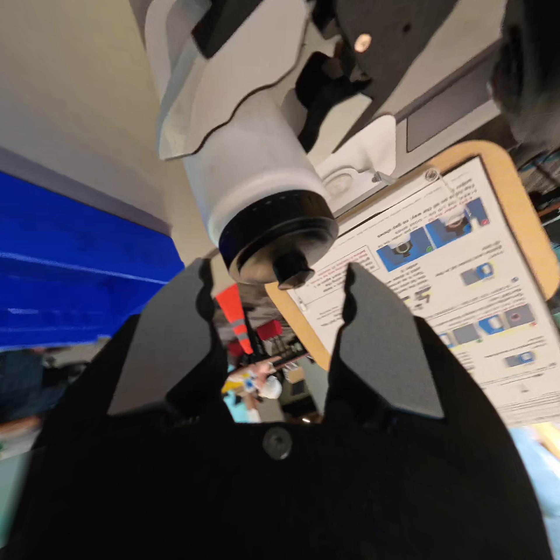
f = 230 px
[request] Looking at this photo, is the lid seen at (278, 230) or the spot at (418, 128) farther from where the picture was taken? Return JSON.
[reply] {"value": "spot at (418, 128)"}
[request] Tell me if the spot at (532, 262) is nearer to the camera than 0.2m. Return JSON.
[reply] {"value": false}
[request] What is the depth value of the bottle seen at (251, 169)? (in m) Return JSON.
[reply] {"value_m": 0.107}
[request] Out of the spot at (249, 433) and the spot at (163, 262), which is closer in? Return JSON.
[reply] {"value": "spot at (249, 433)"}
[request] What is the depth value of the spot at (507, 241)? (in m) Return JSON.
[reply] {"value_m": 0.285}
